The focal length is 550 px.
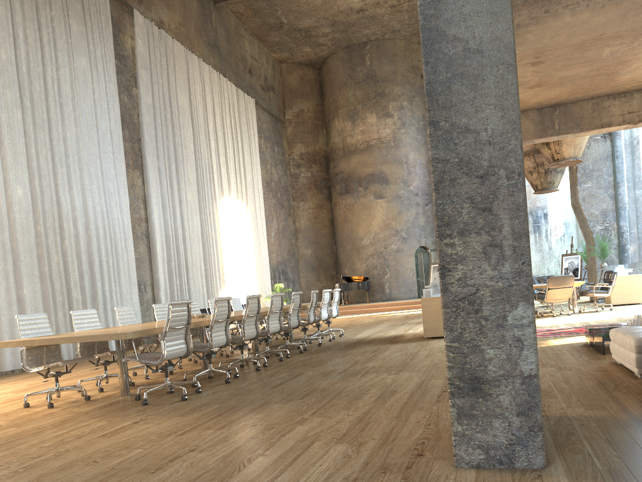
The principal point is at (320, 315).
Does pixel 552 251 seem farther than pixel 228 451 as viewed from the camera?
Yes

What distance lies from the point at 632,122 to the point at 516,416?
8.62 meters

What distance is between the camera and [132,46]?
14.3 m

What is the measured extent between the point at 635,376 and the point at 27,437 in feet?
17.0

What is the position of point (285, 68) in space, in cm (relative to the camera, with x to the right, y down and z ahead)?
(-162, -1132, 2523)

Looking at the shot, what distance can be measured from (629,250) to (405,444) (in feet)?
80.4

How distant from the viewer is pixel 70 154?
11579 mm

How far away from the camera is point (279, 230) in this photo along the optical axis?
23545 mm

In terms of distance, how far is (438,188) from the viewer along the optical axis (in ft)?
9.20

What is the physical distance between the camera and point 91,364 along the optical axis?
34.5 ft

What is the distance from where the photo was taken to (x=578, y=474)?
8.62 ft

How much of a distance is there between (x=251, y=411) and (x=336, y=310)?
7.31 meters

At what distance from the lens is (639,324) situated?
6.32m

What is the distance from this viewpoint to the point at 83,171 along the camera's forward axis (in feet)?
38.9

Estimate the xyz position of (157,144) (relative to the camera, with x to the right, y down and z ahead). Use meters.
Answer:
(-4.41, -4.59, 14.82)

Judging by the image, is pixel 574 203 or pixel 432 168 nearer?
pixel 432 168

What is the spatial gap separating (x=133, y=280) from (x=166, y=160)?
384 centimetres

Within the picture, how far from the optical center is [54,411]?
18.6ft

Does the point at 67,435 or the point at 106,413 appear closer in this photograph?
the point at 67,435

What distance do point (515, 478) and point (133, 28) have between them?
15.5m

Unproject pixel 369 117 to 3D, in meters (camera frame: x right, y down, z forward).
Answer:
(2.11, -8.58, 23.92)

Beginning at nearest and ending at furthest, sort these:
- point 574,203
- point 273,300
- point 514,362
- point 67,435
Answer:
point 514,362 → point 67,435 → point 273,300 → point 574,203

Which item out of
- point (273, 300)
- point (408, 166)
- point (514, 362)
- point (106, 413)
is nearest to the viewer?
point (514, 362)
